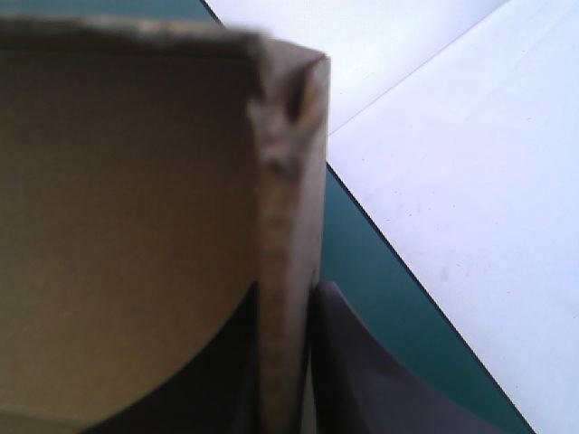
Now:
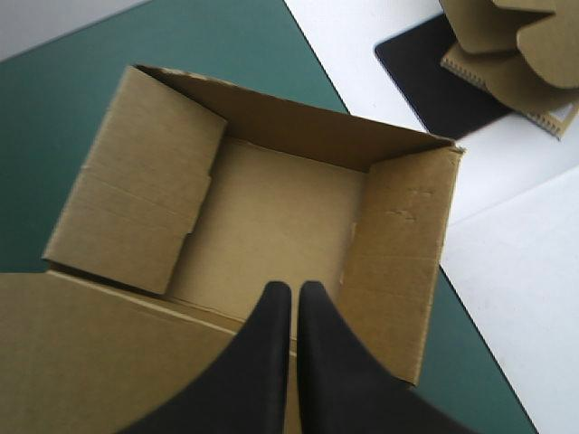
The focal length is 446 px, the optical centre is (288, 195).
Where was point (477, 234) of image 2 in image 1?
[397, 127]
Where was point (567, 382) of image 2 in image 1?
[525, 300]
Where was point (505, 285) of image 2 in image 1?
[440, 192]
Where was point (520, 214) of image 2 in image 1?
[453, 85]
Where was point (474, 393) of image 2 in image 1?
[415, 363]
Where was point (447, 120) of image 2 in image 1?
out of view
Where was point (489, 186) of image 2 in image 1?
[407, 46]
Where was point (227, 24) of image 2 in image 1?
out of view
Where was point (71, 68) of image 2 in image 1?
out of view
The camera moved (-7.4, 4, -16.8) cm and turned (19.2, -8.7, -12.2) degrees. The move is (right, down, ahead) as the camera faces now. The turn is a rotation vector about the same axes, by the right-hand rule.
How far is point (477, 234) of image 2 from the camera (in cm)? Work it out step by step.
Same point in image 1: (397, 127)
Lens distortion: small
Corrected for the turn = (397, 127) rotated by (-19.2, 8.7, 12.2) degrees = (471, 312)
Disparity in y = 312 - 234 = 78 px
Pixels from centre = 312 - 195 = 117 px
Depth = (focal length * move down - pixels from centre * move ahead) / disparity = (446 * 4 - 117 * (-16.8)) / 78 = (1784 - (-1965.6)) / 78 = 3749.6 / 78 = 48.1 cm
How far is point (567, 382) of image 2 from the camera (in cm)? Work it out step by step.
Same point in image 1: (525, 300)
Lens distortion: small
Corrected for the turn = (525, 300) rotated by (-19.2, 8.7, 12.2) degrees = (622, 577)
Disparity in y = 577 - 382 = 195 px
Pixels from centre = 577 - 195 = 382 px
Depth = (focal length * move down - pixels from centre * move ahead) / disparity = (446 * 4 - 382 * (-16.8)) / 195 = (1784 - (-6417.6)) / 195 = 8201.6 / 195 = 42.1 cm
